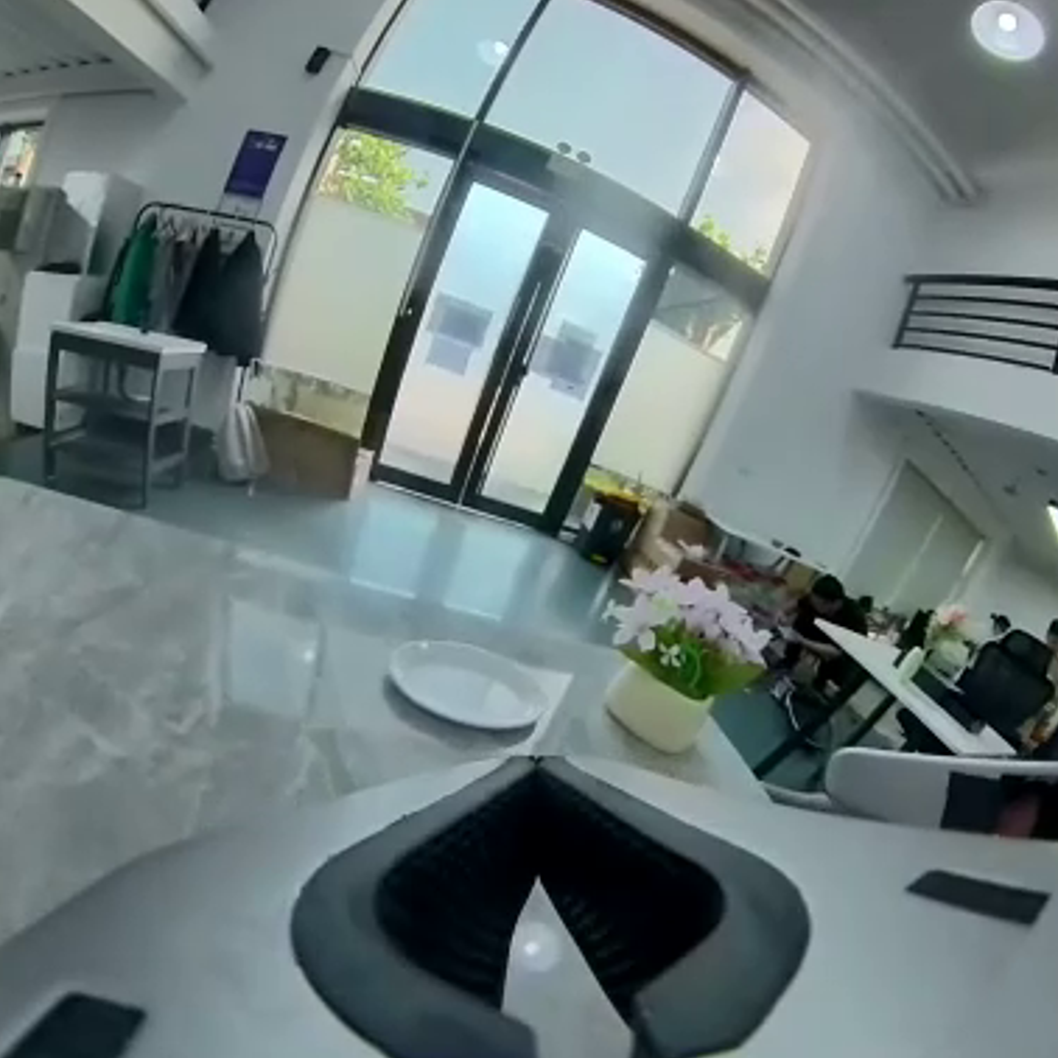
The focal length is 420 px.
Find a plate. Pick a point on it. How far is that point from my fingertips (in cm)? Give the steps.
Where the fingertips would meet: pixel (554, 749), depth ~ 11.0 cm
Plate: pixel (466, 687), depth ~ 45.7 cm
Ahead = object depth - fingertip depth = 45.7 - 11.0 = 34.7 cm
Right of the fingertips ~ -7.4 cm
Down from the fingertips ~ 9.5 cm
Total distance = sqrt(ahead**2 + right**2 + down**2) = sqrt(34.7**2 + (-7.4)**2 + 9.5**2) = 36.7 cm
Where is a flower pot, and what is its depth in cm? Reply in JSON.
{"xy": [670, 720], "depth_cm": 46.0}
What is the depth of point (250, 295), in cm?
192.8
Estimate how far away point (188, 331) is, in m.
1.920
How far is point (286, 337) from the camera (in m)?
2.538
